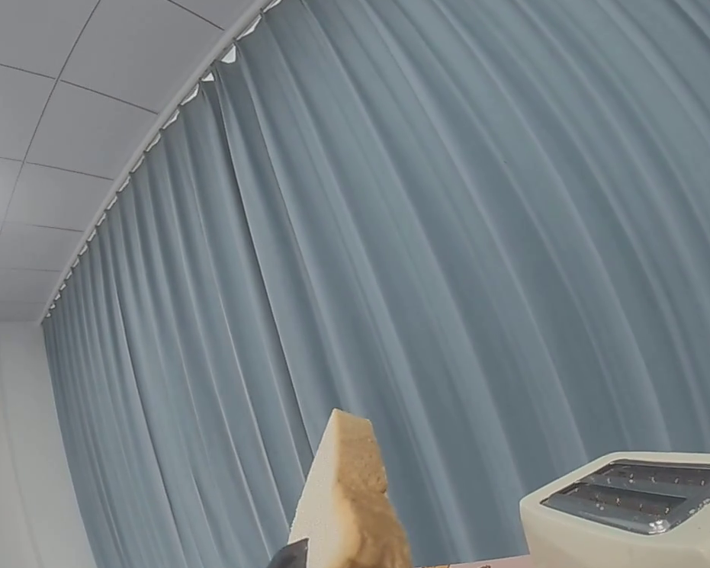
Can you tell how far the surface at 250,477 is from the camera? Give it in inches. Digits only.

58.2

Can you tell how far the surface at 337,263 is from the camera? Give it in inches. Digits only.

53.5

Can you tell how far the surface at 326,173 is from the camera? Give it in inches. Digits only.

54.2

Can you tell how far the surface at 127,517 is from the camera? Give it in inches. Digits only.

83.4

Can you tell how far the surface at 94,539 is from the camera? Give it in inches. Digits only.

99.2

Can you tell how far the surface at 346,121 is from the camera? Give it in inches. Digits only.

54.1

